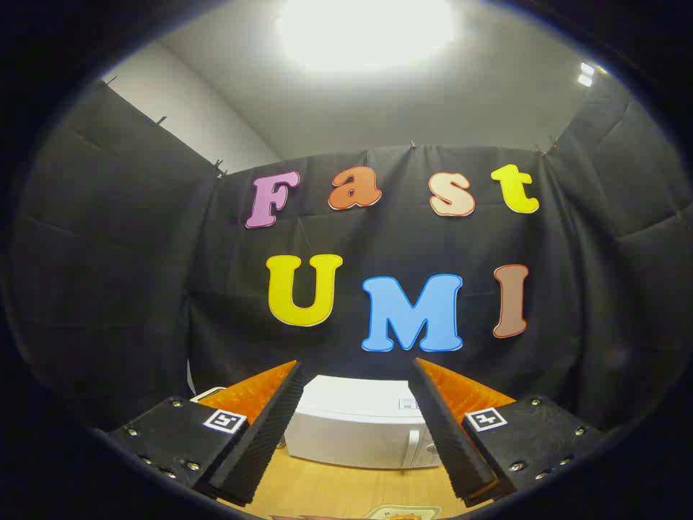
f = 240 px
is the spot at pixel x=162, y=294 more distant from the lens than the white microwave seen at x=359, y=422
Yes.

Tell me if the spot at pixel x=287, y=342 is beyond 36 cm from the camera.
Yes.

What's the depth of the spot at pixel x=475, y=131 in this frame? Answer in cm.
Approximately 160.1 cm.

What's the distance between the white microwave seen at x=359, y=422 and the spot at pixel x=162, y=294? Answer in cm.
Approximately 90.1 cm.

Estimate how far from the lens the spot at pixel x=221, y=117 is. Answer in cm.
Approximately 136.2 cm.

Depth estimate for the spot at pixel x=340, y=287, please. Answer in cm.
Approximately 80.9 cm.

